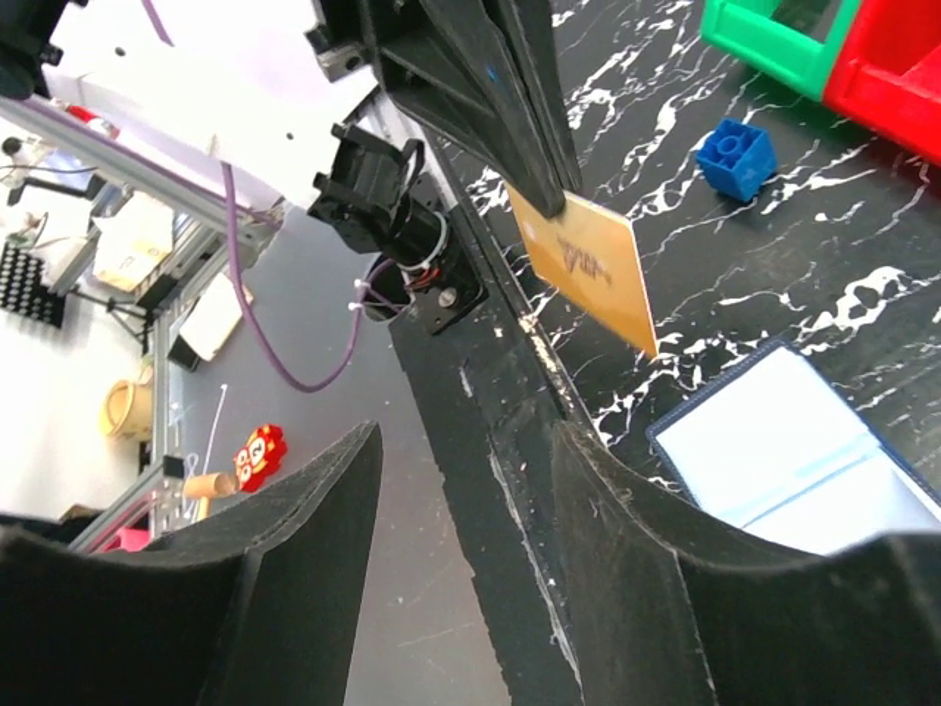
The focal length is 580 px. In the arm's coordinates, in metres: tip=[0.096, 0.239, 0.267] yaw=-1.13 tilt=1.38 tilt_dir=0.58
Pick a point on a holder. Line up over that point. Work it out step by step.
Holder: pixel (802, 471)
Where the gripper would land: (732, 551)
Error right in the picture: about 0.046 m
Error up in the picture: about 0.037 m
Picture right, in the arm's axes = (cos(yaw), sin(yaw)) = (cos(-1.13), sin(-1.13)) = (0.427, -0.904)
Picture up, in the arm's axes = (-sin(yaw), cos(yaw)) = (0.904, 0.427)
Move = error right * picture right + error up * picture up = 0.046 * (0.427, -0.904) + 0.037 * (0.904, 0.427) = (0.053, -0.026) m
Goal = tip + move = (0.096, 0.239) + (0.053, -0.026) = (0.149, 0.213) m
Length of the move = sqrt(0.053^2 + (-0.026)^2) = 0.059 m
Already lined up (within 0.02 m)? 0.059 >= 0.02, so no
